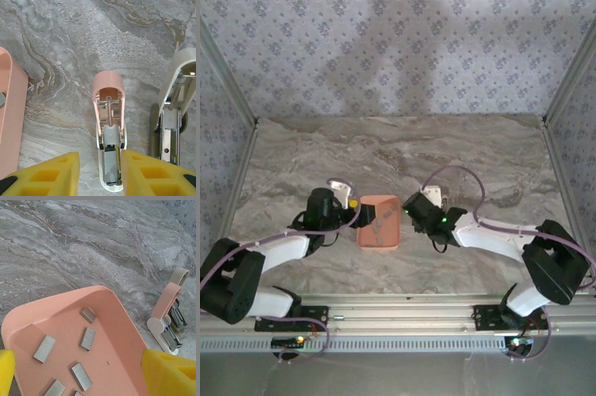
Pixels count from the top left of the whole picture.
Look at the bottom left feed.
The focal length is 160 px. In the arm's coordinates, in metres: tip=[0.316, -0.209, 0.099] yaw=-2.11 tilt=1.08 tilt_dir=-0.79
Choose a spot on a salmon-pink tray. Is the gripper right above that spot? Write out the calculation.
Salmon-pink tray: at (122, 322)
Spot straight below the gripper: (43, 375)
Offset right in the picture ≈ 0.080 m
Offset up in the picture ≈ 0.057 m
Picture right, in the arm's axes = (cos(yaw), sin(yaw)) = (cos(-2.11), sin(-2.11)) = (-0.513, -0.858)
Picture up, in the arm's axes = (-sin(yaw), cos(yaw)) = (0.858, -0.513)
Move = offset right × picture right + offset up × picture up = 0.080 × (-0.513, -0.858) + 0.057 × (0.858, -0.513) = (0.008, -0.098) m
Target = tip + move = (0.316, -0.209) + (0.008, -0.098) = (0.324, -0.307) m
Length of the move = √(0.008² + (-0.098)²) = 0.098 m
Lined up (within 0.02 m)? 0.098 ≥ 0.02, so no
